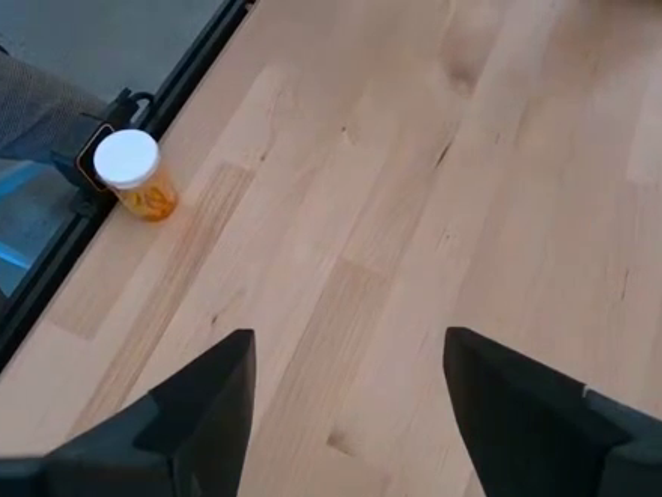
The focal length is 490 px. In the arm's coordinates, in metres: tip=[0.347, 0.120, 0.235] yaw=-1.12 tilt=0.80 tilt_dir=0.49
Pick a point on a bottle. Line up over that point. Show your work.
Bottle: pixel (131, 172)
Spot straight below the gripper: (341, 445)
Gap right in the picture ≈ -0.144 m
Gap up in the picture ≈ 0.174 m
Picture right, in the arm's axes = (cos(yaw), sin(yaw)) = (cos(-1.12), sin(-1.12)) = (0.436, -0.900)
Picture up, in the arm's axes = (-sin(yaw), cos(yaw)) = (0.900, 0.436)
Move = gap right * picture right + gap up * picture up = -0.144 * (0.436, -0.900) + 0.174 * (0.900, 0.436) = (0.094, 0.205) m
Target = tip + move = (0.347, 0.120) + (0.094, 0.205) = (0.441, 0.325) m
Length of the move = sqrt(0.094^2 + 0.205^2) = 0.226 m
Lined up already (within 0.02 m)? 0.226 >= 0.02, so no
